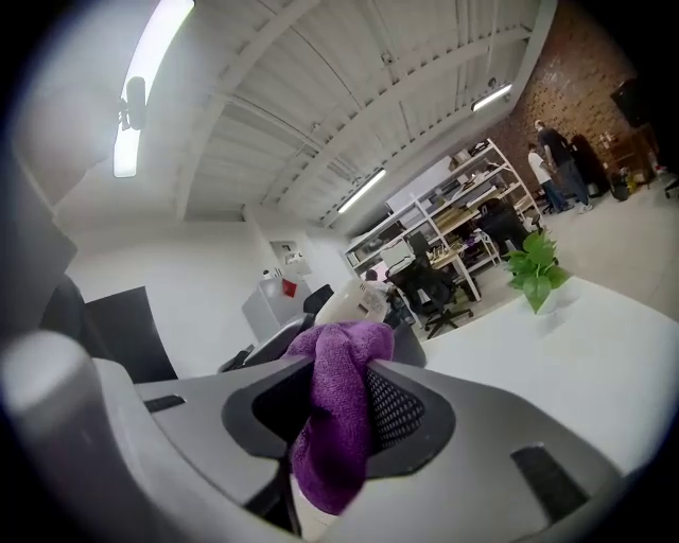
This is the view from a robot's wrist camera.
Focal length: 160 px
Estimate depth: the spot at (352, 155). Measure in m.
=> 2.37 m.
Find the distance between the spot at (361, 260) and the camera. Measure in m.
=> 3.58 m.
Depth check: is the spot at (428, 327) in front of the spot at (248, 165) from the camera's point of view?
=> Nope.
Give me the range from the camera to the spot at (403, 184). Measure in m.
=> 3.34 m.
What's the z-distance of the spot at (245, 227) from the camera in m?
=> 2.07 m.
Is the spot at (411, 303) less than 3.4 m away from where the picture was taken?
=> Yep.
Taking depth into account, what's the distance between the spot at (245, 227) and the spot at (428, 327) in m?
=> 2.97 m.
